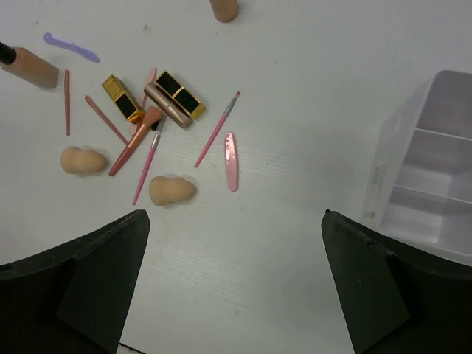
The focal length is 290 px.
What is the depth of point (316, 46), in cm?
38.8
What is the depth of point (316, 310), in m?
0.358
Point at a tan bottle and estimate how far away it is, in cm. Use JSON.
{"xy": [18, 62], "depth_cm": 38.2}
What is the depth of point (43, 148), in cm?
43.7
